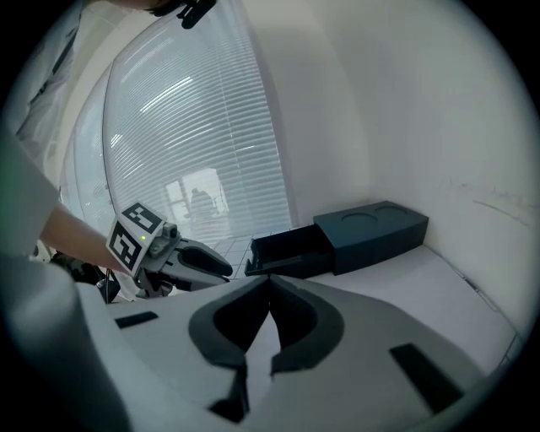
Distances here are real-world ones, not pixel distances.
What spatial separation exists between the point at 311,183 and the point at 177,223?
0.59 meters

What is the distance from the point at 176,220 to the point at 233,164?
1.229ft

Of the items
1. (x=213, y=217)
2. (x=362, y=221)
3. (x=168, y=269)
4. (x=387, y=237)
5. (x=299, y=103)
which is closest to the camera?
(x=168, y=269)

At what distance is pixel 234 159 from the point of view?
424 millimetres

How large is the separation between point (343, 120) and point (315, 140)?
124 mm

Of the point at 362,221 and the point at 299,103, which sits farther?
the point at 299,103

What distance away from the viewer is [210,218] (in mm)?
493

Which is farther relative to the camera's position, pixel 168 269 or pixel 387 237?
pixel 387 237

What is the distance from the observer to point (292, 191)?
1.357 ft

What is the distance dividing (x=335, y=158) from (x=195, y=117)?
0.54 meters

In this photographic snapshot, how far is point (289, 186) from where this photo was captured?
0.41 metres

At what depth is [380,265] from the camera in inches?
7.54

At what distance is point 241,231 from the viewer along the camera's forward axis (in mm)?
494

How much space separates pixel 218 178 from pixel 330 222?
401mm

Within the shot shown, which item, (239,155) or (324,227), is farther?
(239,155)

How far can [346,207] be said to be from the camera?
0.41 m

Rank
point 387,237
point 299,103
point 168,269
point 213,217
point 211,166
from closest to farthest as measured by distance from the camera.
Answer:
point 168,269
point 387,237
point 299,103
point 211,166
point 213,217

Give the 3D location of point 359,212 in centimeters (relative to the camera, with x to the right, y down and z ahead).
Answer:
(22.0, -0.5, 27.8)

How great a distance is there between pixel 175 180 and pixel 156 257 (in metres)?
0.45

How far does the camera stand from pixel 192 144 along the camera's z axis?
1.356ft

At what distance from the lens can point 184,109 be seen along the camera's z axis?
36.8 cm

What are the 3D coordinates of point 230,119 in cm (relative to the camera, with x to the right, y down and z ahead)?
(-14.1, -33.6, 38.0)

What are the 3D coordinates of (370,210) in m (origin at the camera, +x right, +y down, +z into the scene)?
(0.247, -0.010, 0.268)
